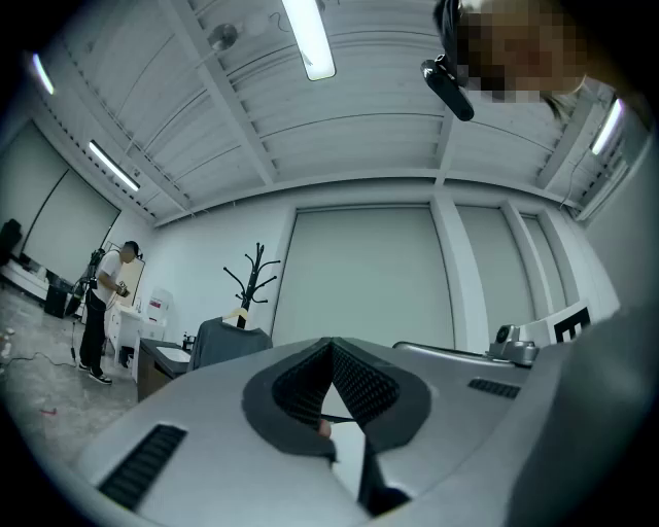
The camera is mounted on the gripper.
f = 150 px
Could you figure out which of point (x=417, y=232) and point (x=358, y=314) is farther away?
Point (x=417, y=232).

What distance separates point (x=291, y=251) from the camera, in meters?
~1.70 m.

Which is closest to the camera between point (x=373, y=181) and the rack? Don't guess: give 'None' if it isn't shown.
The rack.

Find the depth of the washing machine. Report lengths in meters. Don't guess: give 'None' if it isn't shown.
None

